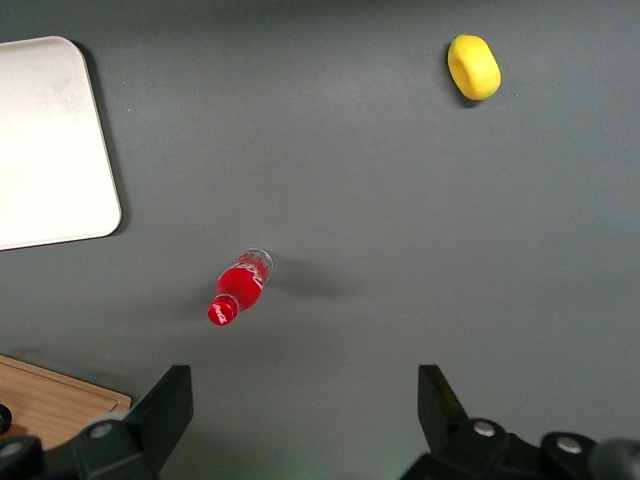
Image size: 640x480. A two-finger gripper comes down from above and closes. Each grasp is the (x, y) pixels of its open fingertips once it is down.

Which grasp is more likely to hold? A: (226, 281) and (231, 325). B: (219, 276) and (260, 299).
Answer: A

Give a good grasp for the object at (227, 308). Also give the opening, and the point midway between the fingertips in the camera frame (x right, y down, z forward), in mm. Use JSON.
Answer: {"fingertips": [[208, 291], [247, 316]], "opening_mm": 51, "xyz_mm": [-105, 69, 420]}

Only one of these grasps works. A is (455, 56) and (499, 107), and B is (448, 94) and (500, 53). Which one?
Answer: B

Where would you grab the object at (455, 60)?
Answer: [[440, 81], [503, 59]]

